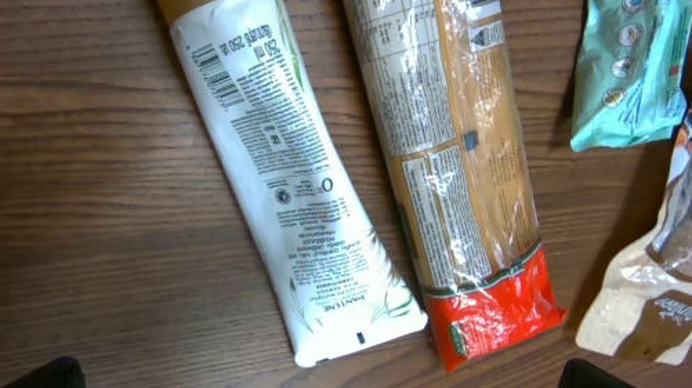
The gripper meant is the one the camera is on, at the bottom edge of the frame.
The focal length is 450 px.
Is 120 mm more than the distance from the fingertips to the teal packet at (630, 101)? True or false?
false
